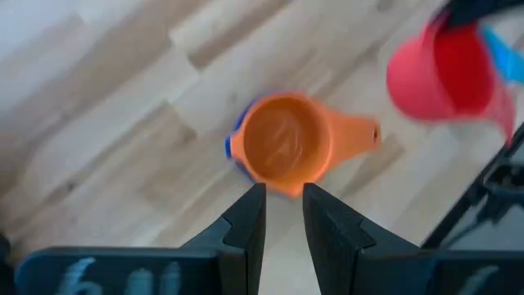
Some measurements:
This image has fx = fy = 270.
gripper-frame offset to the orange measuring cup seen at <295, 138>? Right 2.1cm, then down 2.3cm, then forward 15.4cm
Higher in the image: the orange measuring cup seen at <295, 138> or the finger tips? The orange measuring cup seen at <295, 138>
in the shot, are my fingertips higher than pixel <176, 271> Yes
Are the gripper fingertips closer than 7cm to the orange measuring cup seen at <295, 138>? No
